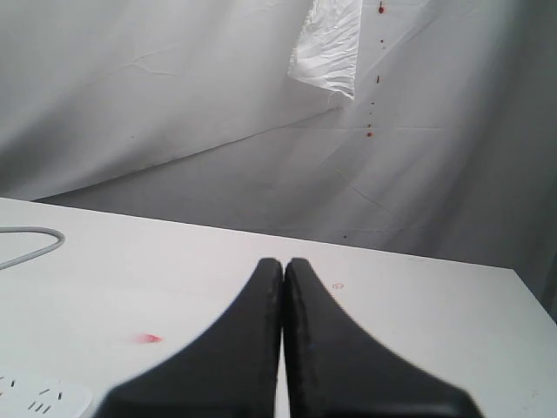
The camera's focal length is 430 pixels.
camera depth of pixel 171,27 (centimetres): 88.5
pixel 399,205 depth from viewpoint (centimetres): 97.3
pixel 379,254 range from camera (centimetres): 68.4
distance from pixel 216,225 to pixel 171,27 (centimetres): 44.5
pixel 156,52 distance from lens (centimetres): 90.4
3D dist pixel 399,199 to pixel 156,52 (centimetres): 61.5
